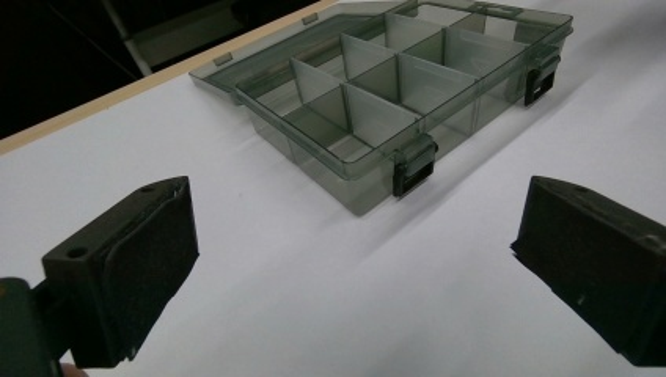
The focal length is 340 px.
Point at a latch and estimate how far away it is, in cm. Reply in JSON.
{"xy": [415, 157], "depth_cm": 17.4}
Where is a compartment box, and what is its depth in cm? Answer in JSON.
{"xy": [382, 79], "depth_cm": 23.3}
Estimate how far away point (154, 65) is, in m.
1.52
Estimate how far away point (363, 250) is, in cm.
17.5
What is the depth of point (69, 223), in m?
0.23
